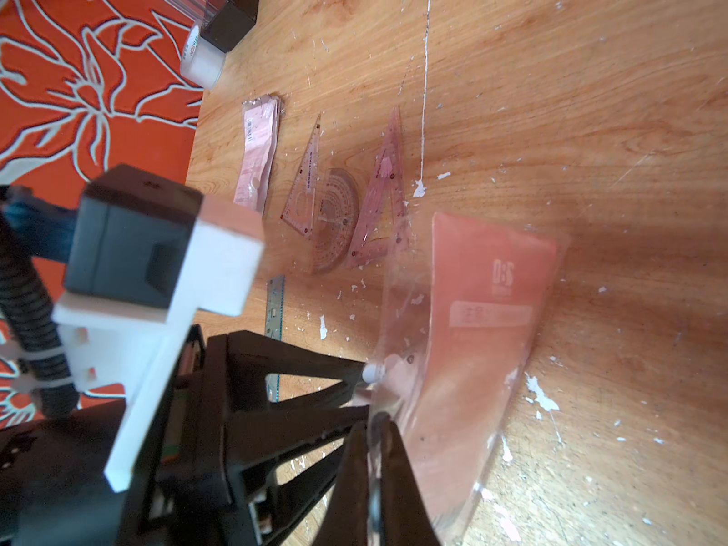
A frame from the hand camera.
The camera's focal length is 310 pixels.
[request] Am I right that the spot at pixel (489, 511) is closer to the camera than the green straight ruler seen at (275, 307), or not?
[reply] yep
[request] I'd like to know which is nearer the camera: the spot at pixel (511, 523) or the spot at pixel (396, 115).
[reply] the spot at pixel (511, 523)
[request] Tell me the distance from the camera to the protractor seen at (333, 222). Round it.
[reply] 0.29 m
[request] camera to the spot at pixel (413, 459) distance pls
Round it.
[reply] 0.16 m
[request] Give me the depth of the spot at pixel (443, 206). Round it.
[reply] 0.21 m
[request] From where this photo was taken, how far away is the spot at pixel (635, 286)? Round it.
[reply] 0.14 m
[request] Is the spot at pixel (408, 146) more than 0.16 m from where the picture was taken?
[reply] yep
